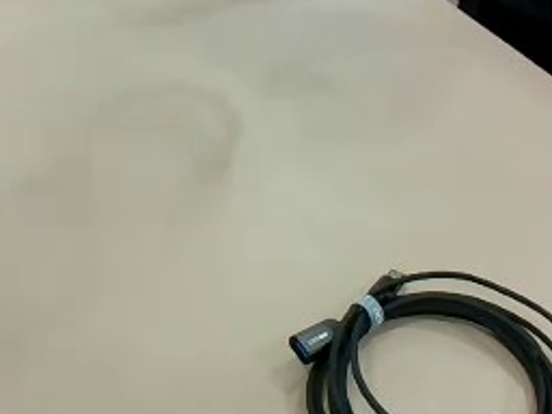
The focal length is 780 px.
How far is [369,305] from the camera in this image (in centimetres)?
44.8

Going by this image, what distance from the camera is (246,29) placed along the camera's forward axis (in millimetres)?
736

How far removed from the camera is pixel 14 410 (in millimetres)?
393

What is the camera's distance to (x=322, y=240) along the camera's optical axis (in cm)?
51.9

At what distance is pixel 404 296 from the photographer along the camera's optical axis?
18.52 inches

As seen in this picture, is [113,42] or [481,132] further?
[113,42]

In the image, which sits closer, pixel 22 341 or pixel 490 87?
pixel 22 341

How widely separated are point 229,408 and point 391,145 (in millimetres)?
279

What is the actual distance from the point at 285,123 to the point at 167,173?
0.113m

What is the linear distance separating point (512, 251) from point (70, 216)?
1.000 feet

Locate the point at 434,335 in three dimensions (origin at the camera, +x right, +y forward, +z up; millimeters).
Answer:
(96, 461, -77)

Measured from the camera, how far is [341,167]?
58.1 cm

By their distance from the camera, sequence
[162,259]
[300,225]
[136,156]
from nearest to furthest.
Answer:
1. [162,259]
2. [300,225]
3. [136,156]

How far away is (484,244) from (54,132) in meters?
0.331

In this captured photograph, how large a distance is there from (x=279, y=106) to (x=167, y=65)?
11.2 cm

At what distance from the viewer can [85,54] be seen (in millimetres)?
677

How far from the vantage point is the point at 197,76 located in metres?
0.663

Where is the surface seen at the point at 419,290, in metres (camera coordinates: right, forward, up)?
(0.092, 0.492, -0.053)

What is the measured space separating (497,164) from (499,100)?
10.2 centimetres

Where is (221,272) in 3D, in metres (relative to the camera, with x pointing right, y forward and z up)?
(-0.034, 0.487, -0.041)

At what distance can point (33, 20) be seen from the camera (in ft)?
2.385

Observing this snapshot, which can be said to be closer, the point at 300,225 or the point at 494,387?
the point at 494,387

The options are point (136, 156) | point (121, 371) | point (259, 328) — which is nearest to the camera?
point (121, 371)
